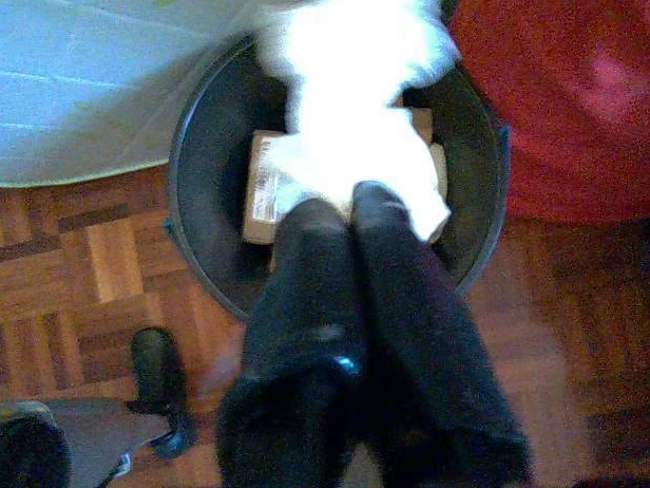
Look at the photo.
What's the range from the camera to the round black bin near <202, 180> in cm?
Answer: 43.1
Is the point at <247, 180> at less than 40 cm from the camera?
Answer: No.
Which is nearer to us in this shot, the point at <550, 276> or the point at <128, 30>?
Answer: point at <128, 30>
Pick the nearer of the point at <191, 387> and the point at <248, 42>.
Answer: point at <248, 42>
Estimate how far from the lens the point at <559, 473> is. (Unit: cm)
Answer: 62.9
